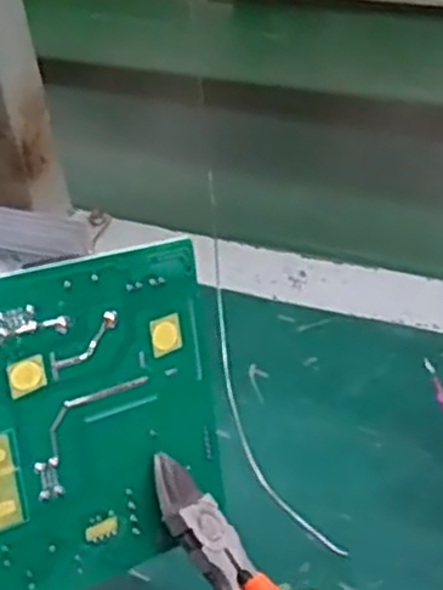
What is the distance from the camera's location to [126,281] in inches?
11.31

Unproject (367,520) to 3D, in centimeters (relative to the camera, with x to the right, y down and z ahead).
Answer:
(7.0, 10.8, 39.1)

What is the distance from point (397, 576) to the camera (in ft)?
1.210

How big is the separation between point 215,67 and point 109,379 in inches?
21.73

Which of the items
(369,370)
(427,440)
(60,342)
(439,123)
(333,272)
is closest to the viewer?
(60,342)

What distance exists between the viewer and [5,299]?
0.262m

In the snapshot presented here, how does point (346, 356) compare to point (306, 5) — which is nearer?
point (346, 356)

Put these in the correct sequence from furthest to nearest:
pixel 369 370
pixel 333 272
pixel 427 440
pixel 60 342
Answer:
pixel 333 272, pixel 369 370, pixel 427 440, pixel 60 342

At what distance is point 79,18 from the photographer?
83.8 cm

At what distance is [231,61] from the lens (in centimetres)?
78.6

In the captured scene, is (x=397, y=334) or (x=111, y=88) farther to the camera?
(x=111, y=88)

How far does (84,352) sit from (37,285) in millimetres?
29

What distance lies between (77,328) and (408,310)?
0.874 feet

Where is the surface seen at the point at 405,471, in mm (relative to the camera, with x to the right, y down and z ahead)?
(92, 88, 407)

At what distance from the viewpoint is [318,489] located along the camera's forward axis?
0.405 metres

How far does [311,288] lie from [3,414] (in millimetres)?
283

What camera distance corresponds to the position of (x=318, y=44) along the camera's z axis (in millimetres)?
792

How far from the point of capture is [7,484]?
0.269 meters

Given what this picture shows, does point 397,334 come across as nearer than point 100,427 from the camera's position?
No

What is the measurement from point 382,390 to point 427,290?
0.283 feet

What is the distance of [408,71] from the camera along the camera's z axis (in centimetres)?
72.9

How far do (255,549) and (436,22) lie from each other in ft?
1.859

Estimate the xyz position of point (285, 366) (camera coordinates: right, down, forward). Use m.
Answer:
(0.037, 0.041, 0.467)
